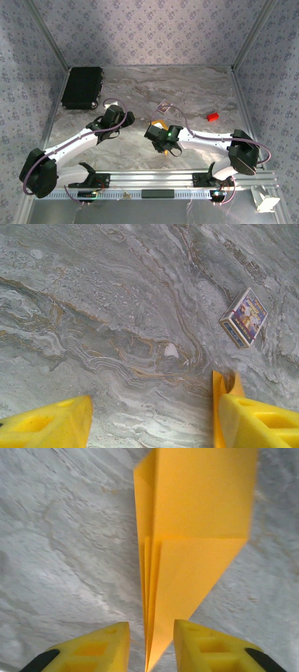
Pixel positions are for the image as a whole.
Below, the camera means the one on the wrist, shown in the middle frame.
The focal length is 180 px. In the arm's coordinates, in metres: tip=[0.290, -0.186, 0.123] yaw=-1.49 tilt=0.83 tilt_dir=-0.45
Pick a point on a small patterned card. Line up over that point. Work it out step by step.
Small patterned card: at (243, 317)
Going straight down, the gripper lands at: (102, 393)
Error right in the picture ~ 0.202 m
Error up in the picture ~ 0.108 m
Picture right, in the arm's axes = (cos(yaw), sin(yaw)) = (cos(-1.49), sin(-1.49)) = (0.081, -0.997)
Picture up, in the arm's axes = (-sin(yaw), cos(yaw)) = (0.997, 0.081)
Move = error right * picture right + error up * picture up = 0.202 * (0.081, -0.997) + 0.108 * (0.997, 0.081) = (0.124, -0.193) m
Target = tip + move = (0.290, -0.186) + (0.124, -0.193) = (0.414, -0.379) m
Length of the move = sqrt(0.124**2 + (-0.193)**2) = 0.229 m
Lined up to begin with (within 0.02 m)? 0.229 >= 0.02, so no
